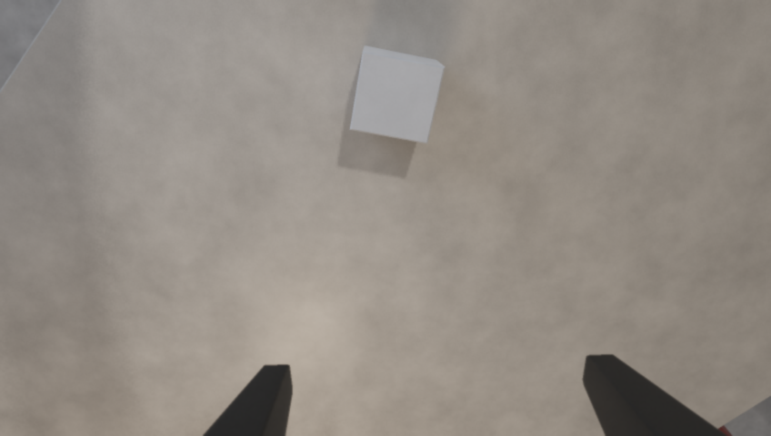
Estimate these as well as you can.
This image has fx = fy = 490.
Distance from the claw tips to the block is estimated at 28.3 cm.
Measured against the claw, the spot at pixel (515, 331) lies right.
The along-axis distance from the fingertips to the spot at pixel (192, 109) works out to 33.8 cm.
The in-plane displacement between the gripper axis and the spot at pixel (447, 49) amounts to 4.4 cm to the right and 4.3 cm up.
